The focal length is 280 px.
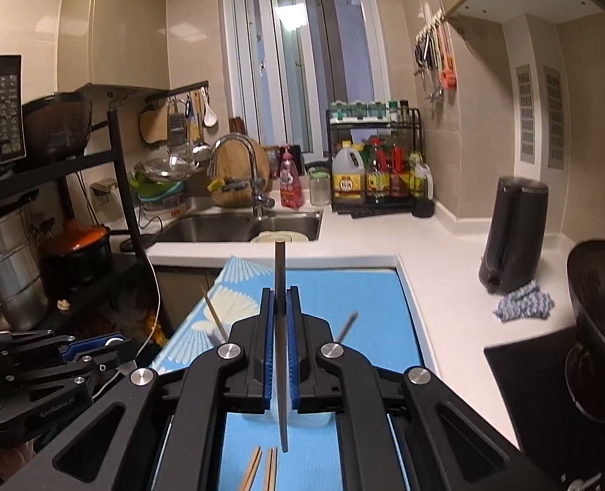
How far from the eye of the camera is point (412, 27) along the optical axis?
84.3 centimetres

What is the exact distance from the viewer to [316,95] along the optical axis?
3.916ft

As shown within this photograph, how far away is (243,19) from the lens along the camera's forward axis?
1.08m

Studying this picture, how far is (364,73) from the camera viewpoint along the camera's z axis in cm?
111.9

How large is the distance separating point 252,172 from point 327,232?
1.446 ft

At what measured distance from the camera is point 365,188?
109.2 cm

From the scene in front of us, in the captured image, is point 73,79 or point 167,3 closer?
point 73,79

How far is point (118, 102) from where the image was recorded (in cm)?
101.1

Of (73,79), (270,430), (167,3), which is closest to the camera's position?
(270,430)

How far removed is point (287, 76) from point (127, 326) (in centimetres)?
130.4

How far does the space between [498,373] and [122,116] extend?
63.98 inches

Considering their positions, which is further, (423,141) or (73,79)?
(423,141)

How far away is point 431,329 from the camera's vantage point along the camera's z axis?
0.46 meters

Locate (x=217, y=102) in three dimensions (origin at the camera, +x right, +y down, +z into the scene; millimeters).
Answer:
(-395, -678, 1166)

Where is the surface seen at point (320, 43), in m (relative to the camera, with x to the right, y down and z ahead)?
(0.105, -0.955, 1.084)

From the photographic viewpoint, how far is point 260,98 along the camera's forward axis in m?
1.25

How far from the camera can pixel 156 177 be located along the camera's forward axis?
105.7cm

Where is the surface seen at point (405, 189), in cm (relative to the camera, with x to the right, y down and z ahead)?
(42.9, -22.3, 109.1)

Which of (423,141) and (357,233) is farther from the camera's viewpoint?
(423,141)

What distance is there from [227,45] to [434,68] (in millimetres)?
966

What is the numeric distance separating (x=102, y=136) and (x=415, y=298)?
4.372ft

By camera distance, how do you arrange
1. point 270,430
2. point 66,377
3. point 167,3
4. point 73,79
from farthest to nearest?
point 167,3 → point 73,79 → point 270,430 → point 66,377

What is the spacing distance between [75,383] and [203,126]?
1.32 meters
